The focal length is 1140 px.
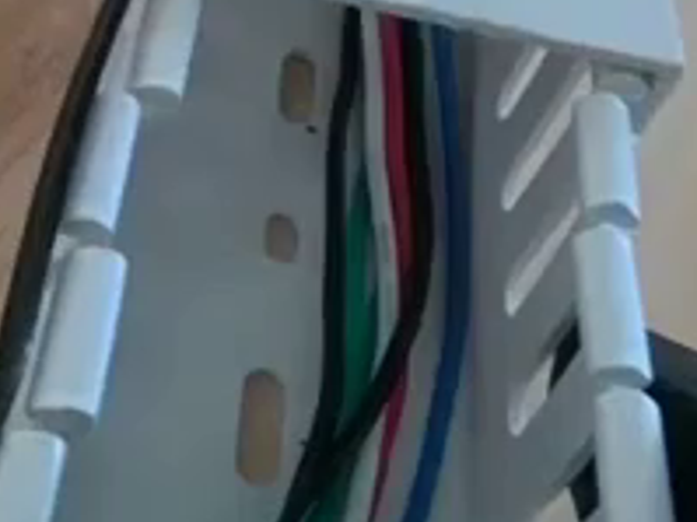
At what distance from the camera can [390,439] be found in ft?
0.415

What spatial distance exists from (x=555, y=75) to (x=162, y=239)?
4.7 centimetres

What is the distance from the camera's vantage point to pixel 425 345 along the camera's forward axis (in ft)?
0.437

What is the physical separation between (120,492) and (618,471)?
0.051 m

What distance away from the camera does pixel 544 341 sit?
0.358 ft

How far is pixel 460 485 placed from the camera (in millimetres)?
125

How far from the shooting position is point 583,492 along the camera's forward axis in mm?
101

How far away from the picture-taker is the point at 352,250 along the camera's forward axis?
0.450 feet

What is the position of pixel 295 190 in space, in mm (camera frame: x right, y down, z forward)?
(-7, -9, 139)

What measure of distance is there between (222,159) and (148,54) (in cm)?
4.3

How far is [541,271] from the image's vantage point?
113 mm

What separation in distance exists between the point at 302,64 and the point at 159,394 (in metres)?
0.049

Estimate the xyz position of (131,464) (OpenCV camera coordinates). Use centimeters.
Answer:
(-2.3, 2.1, 11.8)

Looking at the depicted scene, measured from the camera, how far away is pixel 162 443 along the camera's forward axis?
12.0cm

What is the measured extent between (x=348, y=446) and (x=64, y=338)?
0.050 metres

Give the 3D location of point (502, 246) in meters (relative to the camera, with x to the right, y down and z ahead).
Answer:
(0.016, -0.002, 0.123)

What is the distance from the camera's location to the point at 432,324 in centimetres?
13.5
